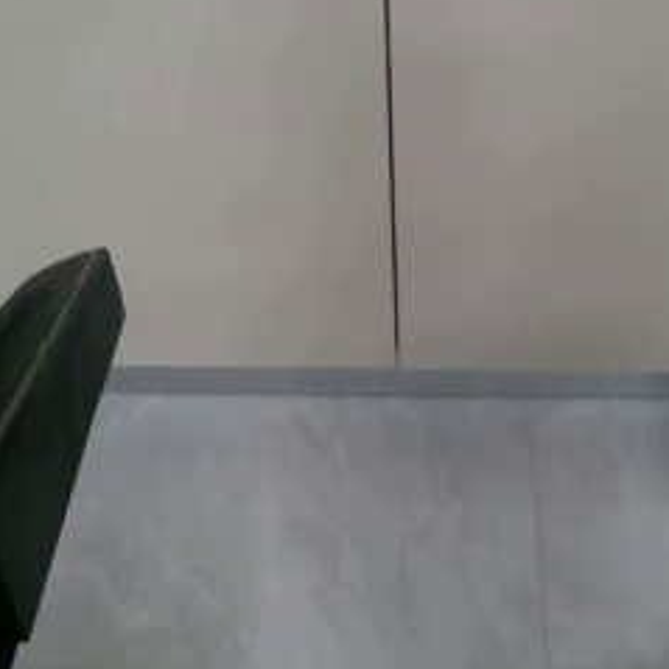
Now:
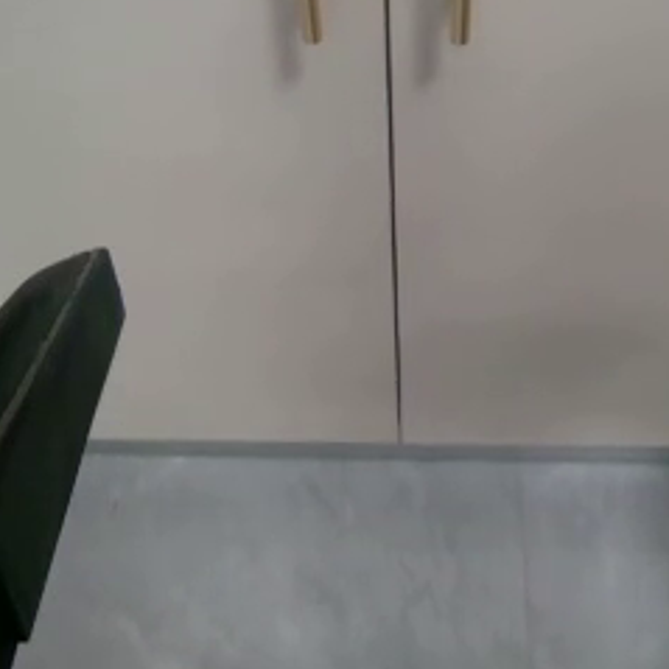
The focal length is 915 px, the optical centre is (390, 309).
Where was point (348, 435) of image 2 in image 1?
[338, 359]
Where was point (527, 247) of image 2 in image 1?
[539, 116]
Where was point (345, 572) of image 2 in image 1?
[337, 514]
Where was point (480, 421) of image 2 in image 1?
[485, 341]
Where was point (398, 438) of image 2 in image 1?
[396, 364]
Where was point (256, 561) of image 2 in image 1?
[237, 503]
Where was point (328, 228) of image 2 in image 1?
[310, 91]
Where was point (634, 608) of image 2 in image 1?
[657, 552]
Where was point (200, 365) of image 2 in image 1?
[170, 272]
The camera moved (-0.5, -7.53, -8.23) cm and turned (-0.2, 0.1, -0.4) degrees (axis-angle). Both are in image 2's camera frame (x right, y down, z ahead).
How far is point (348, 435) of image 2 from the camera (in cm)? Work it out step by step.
In image 1: (338, 359)
Lens distortion: small
With the camera's turn undone = (338, 359) rotated by (0.2, -0.1, 0.4) degrees = (336, 355)
Parallax in y = 355 - 435 = -80 px
Pixels from centre = 355 - 309 = 46 px
Depth = (focal length · move down - pixels from centre · move ahead) / parallax = (915 · (-7.53) - 46 · (-8.23)) / (-80) = (-6889.95 - (-378.58)) / (-80) = -6511.37 / (-80) = 81.4 cm
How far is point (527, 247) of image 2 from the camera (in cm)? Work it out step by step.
In image 1: (539, 116)
Lens distortion: small
With the camera's turn undone = (539, 116) rotated by (0.2, -0.1, 0.4) degrees = (539, 114)
Parallax in y = 114 - 247 = -133 px
Pixels from centre = 114 - 309 = -195 px
Depth = (focal length · move down - pixels from centre · move ahead) / parallax = (915 · (-7.53) - (-195) · (-8.23)) / (-133) = (-6889.95 - 1604.85) / (-133) = -8494.8 / (-133) = 63.9 cm
